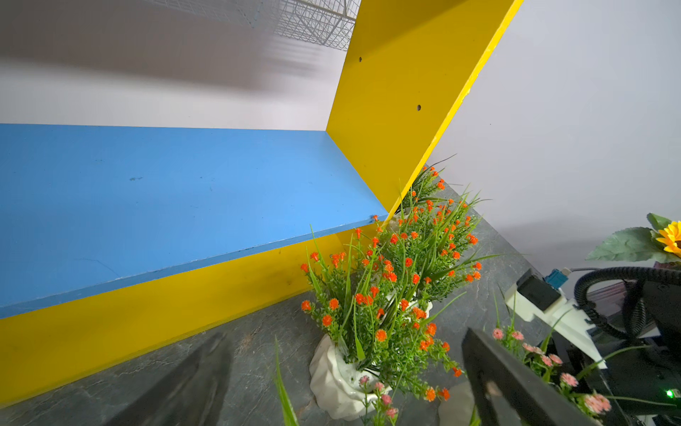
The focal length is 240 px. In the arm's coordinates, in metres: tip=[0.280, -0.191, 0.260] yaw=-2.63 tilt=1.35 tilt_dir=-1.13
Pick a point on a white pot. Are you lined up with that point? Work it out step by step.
White pot: pixel (334, 383)
Going straight down, the gripper lands at: (294, 412)
Error right in the picture: about 0.049 m
Error up in the picture: about 0.039 m
Picture right, in the arm's axes = (cos(yaw), sin(yaw)) = (cos(-2.63), sin(-2.63)) = (-0.872, -0.490)
Picture up, in the arm's axes = (-sin(yaw), cos(yaw)) = (0.490, -0.872)
Move = error right * picture right + error up * picture up = 0.049 * (-0.872, -0.490) + 0.039 * (0.490, -0.872) = (-0.024, -0.058) m
New position = tip + move = (0.280, -0.191) + (-0.024, -0.058) = (0.256, -0.249) m
Length of the move = sqrt((-0.024)^2 + (-0.058)^2) = 0.063 m
Lined up (within 0.02 m)? 0.063 >= 0.02, so no
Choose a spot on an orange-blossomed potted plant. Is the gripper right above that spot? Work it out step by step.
Orange-blossomed potted plant: pixel (403, 268)
Going straight down, the gripper lands at: (294, 412)
Error right in the picture: about 0.100 m
Error up in the picture: about 0.124 m
Picture right, in the arm's axes = (cos(yaw), sin(yaw)) = (cos(-2.63), sin(-2.63)) = (-0.872, -0.490)
Picture up, in the arm's axes = (-sin(yaw), cos(yaw)) = (0.490, -0.872)
Move = error right * picture right + error up * picture up = 0.100 * (-0.872, -0.490) + 0.124 * (0.490, -0.872) = (-0.026, -0.157) m
New position = tip + move = (0.280, -0.191) + (-0.026, -0.157) = (0.254, -0.348) m
Length of the move = sqrt((-0.026)^2 + (-0.157)^2) = 0.159 m
Lined up (within 0.02 m)? 0.159 >= 0.02, so no
